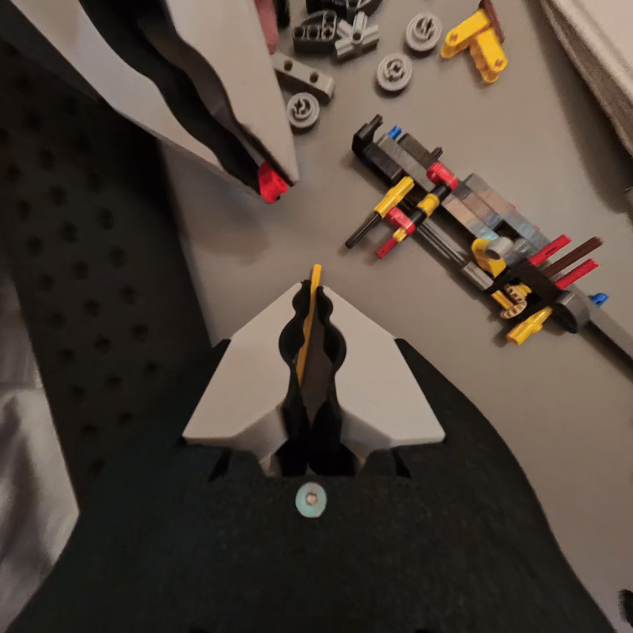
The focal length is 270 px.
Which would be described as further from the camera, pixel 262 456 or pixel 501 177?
pixel 501 177

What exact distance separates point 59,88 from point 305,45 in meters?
0.136

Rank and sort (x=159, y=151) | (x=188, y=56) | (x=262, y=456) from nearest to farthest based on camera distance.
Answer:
(x=262, y=456) → (x=188, y=56) → (x=159, y=151)

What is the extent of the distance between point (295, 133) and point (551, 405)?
0.682 ft

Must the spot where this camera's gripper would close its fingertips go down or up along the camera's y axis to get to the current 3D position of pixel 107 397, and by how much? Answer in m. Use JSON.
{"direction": "down", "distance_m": 0.060}

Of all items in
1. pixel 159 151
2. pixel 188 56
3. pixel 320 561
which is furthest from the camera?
pixel 159 151

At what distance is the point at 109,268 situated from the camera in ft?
0.478

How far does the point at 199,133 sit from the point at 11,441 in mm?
192

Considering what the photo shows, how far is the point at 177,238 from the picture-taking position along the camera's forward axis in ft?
0.518

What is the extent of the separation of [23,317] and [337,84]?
231 mm

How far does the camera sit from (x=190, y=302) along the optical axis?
0.501ft

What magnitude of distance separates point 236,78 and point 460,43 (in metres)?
0.133

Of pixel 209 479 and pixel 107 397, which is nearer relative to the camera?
pixel 209 479

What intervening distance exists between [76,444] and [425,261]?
0.221 m

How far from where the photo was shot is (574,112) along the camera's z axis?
13.8 cm

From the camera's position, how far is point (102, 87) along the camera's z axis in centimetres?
9.1

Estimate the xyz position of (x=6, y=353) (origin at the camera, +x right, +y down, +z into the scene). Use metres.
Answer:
(-0.176, 0.021, 0.151)

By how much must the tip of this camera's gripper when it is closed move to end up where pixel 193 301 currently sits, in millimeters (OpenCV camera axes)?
(-71, 6, 2)

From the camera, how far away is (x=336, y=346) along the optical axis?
100 mm

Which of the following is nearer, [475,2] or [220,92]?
[220,92]

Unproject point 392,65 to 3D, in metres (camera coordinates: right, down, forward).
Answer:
(0.040, -0.132, 0.140)

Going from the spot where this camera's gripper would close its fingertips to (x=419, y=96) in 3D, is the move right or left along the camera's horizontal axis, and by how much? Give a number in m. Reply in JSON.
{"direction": "right", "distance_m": 0.057}

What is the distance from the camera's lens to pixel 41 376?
0.495 feet

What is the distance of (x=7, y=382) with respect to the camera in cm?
15.0

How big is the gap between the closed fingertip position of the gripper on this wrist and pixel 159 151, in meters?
0.128

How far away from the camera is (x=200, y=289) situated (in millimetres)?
162

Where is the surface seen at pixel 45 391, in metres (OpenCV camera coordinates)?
(-0.153, 0.043, 0.151)
